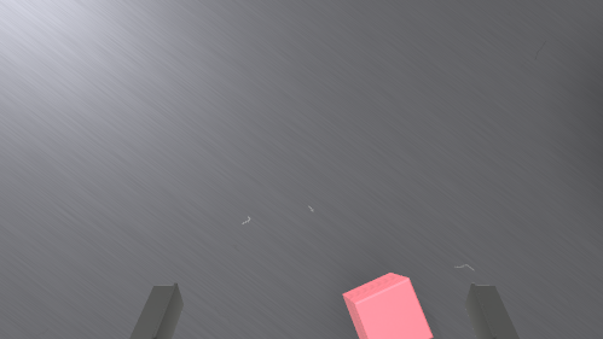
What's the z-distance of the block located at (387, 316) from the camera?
0.140 m.
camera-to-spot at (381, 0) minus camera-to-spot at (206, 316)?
0.033 m.
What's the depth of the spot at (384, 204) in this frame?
0.171 m.
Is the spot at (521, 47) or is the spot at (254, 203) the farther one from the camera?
The spot at (521, 47).
